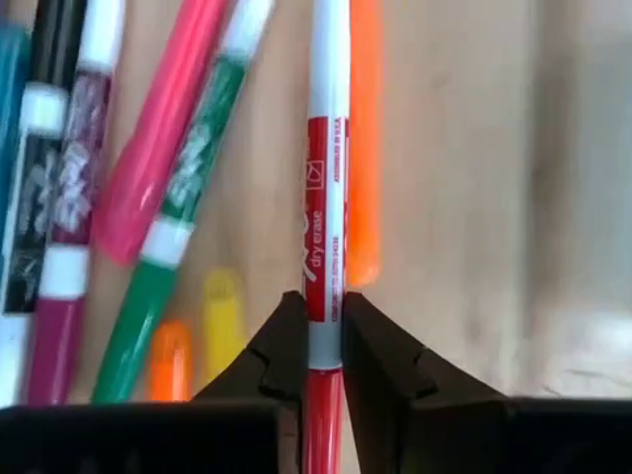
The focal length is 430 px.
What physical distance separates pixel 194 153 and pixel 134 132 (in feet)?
0.061

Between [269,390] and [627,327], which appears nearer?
[269,390]

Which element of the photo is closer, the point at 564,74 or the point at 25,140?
the point at 25,140

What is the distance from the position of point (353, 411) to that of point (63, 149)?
0.098 m

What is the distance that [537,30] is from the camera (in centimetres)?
14.2

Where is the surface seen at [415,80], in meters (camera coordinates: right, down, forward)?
(0.031, -0.049, 0.135)

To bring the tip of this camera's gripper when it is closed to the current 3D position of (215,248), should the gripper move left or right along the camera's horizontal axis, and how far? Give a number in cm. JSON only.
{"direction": "left", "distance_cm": 3.2}

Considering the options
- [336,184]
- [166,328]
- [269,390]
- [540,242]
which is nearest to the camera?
[269,390]

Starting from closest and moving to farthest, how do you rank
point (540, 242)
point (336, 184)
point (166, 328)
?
point (336, 184), point (166, 328), point (540, 242)

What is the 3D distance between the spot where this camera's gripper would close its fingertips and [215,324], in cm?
3.6

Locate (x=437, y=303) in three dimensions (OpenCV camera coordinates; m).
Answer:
(0.038, 0.021, 0.138)

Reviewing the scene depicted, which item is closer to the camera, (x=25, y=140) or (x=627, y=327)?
(x=25, y=140)

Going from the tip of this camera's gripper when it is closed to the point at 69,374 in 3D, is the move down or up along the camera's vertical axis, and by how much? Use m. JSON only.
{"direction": "down", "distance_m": 0.021}

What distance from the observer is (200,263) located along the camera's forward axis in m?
0.125

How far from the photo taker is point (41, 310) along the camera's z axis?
4.35 inches

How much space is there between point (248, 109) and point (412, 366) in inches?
3.52

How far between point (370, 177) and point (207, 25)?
0.064 metres

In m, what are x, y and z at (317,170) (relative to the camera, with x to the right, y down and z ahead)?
(0.000, -0.015, 0.099)

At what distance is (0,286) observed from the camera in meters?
0.108

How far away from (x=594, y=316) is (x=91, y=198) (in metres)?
0.163

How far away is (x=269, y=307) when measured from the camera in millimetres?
129

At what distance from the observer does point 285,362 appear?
69 millimetres

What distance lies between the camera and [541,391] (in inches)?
5.74

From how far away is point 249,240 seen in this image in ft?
0.417

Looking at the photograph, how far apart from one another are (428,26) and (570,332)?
0.360ft

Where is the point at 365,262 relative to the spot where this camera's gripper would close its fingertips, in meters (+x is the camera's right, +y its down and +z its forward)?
(0.012, -0.011, 0.020)

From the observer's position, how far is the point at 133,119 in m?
0.120
